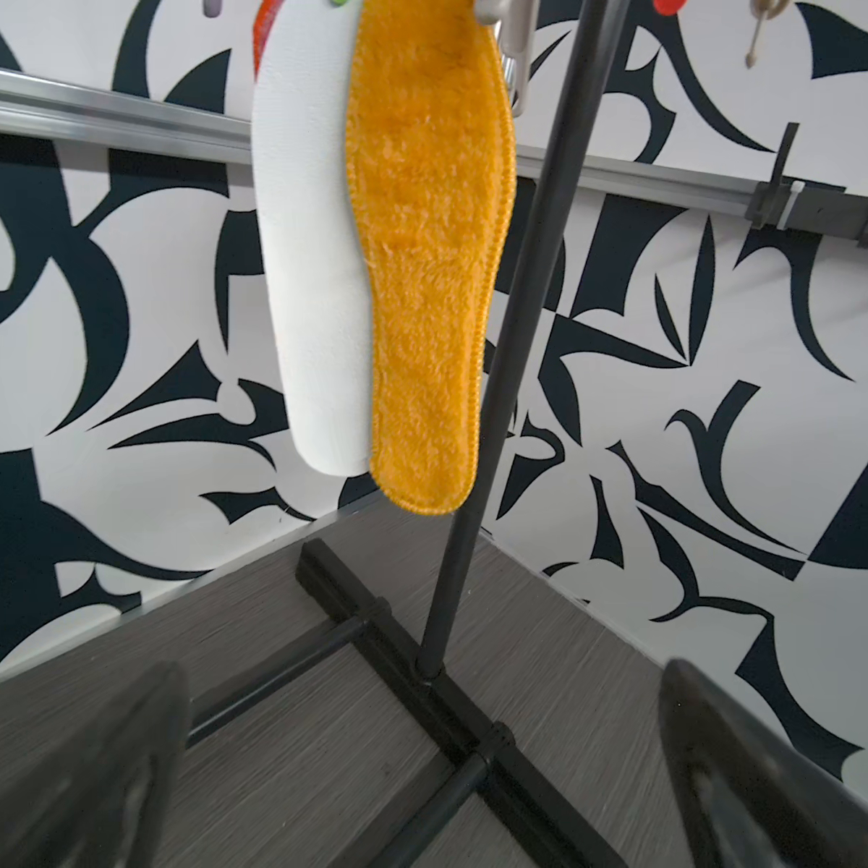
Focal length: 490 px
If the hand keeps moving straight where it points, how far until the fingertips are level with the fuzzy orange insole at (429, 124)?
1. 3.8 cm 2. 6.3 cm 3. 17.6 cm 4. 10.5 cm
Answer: 3
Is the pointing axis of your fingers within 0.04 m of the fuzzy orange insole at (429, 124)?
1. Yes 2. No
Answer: 2
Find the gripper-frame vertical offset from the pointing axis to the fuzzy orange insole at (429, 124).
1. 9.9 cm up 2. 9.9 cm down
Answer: 1
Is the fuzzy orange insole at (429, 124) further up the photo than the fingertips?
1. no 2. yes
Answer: 2
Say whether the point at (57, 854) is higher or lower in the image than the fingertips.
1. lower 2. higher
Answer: 1
